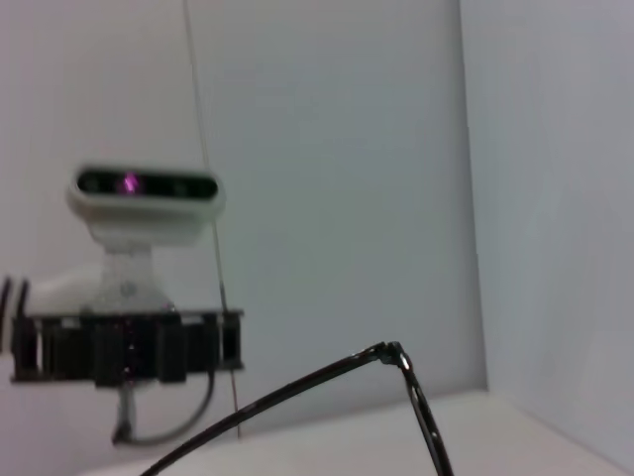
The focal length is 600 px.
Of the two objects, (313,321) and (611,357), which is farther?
(313,321)

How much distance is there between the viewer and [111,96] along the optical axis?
2.284 ft

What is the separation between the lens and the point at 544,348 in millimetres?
695

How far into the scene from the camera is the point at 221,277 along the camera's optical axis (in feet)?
2.484

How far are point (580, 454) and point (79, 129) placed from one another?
0.663 m

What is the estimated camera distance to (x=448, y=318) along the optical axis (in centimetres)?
85.8

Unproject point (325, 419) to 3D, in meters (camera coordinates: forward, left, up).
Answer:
(0.773, -0.002, -0.231)

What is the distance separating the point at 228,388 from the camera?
775 mm

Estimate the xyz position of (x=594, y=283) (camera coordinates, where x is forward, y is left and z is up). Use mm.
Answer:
(610, -273, -44)

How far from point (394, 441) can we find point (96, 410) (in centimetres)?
35.3

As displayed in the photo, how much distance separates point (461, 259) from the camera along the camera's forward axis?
85.2cm

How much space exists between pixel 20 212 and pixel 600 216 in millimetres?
620

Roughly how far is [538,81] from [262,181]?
0.342 meters

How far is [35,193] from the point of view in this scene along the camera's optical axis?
0.686 metres

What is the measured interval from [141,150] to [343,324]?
34.3 centimetres

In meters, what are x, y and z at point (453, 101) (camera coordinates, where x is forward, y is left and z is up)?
(0.822, -0.176, 0.189)

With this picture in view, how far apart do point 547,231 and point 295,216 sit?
305 mm

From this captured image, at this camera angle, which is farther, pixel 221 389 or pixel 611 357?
pixel 221 389

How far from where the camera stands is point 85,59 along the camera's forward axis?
684 mm

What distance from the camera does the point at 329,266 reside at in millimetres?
798
